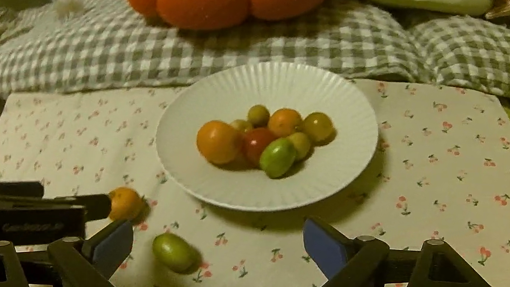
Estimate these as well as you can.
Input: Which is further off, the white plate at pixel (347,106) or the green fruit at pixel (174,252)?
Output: the white plate
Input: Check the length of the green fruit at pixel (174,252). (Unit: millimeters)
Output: 43 millimeters
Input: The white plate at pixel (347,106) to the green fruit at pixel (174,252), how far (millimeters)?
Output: 218 millimeters
